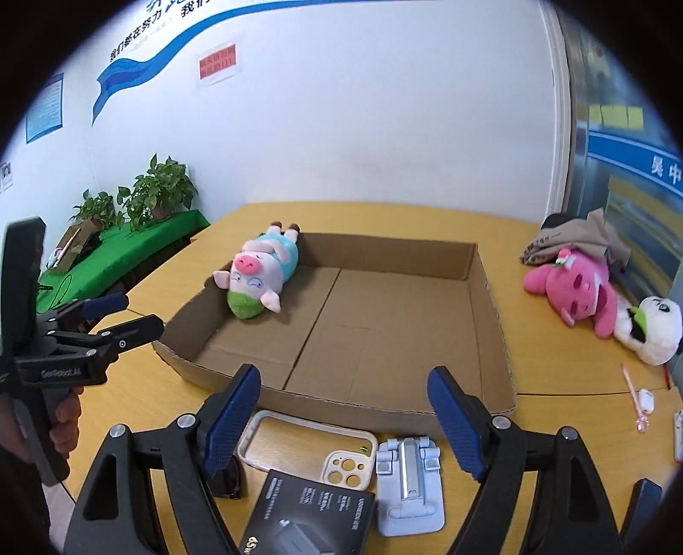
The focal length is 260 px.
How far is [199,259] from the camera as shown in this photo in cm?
63.0

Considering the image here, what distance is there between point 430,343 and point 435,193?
27.47 inches

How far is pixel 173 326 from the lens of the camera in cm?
30.1

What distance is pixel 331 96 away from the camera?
0.726 meters

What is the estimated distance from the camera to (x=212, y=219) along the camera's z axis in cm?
116.4

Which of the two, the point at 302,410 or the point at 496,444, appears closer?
the point at 496,444

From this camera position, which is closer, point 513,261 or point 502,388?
point 502,388

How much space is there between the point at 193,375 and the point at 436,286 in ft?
1.335

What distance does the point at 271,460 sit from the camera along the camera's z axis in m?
0.221

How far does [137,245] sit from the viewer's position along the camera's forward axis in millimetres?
852

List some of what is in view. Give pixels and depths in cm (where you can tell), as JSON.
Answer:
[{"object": "phone case", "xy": [307, 448], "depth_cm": 23.3}, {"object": "pink pig plush", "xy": [256, 278], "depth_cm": 37.3}, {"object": "beige cloth", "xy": [572, 241]}, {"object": "blue phone stand", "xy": [410, 487], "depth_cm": 18.0}, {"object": "pink pen", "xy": [634, 397]}, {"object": "black box", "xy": [307, 517]}]

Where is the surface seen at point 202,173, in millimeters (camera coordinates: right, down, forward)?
(-674, -571, 1016)

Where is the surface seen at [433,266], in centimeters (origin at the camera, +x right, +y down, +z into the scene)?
(16.5, -5.0, 46.1)

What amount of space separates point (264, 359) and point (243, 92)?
1.034m

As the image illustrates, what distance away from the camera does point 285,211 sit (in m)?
0.882

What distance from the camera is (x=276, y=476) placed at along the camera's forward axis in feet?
0.583

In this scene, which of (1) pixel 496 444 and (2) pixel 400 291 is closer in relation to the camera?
(1) pixel 496 444

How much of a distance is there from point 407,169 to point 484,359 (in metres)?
0.754
